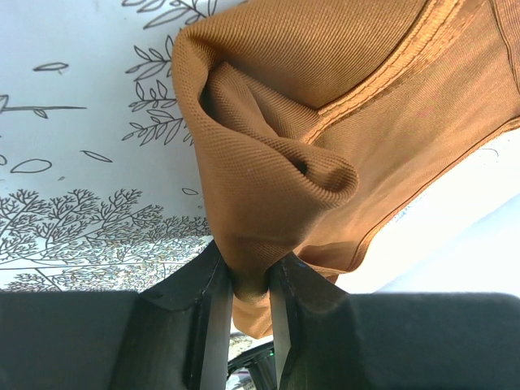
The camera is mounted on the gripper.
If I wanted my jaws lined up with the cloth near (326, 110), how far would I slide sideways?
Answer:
2.6 cm right
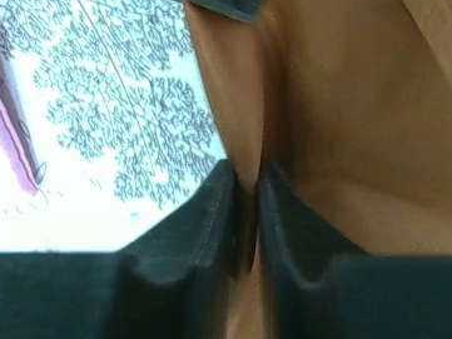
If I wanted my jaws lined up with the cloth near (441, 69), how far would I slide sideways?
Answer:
5.1 cm right
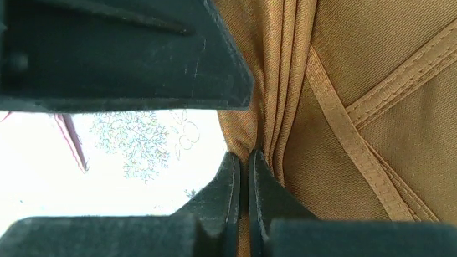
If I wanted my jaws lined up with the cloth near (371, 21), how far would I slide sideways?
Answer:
4.7 cm right
